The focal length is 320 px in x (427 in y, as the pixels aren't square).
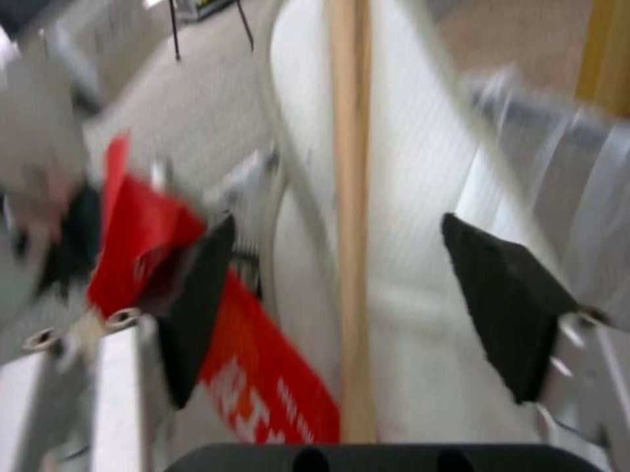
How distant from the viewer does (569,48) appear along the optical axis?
691 mm

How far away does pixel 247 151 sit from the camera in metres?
0.859

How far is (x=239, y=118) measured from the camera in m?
1.016

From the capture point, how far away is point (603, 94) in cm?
41.9

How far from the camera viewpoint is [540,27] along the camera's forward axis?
2.567ft

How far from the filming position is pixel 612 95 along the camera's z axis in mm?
417

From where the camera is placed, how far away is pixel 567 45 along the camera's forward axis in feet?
2.299

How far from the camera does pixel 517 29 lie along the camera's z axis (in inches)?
32.10

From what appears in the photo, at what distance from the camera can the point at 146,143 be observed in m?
1.139
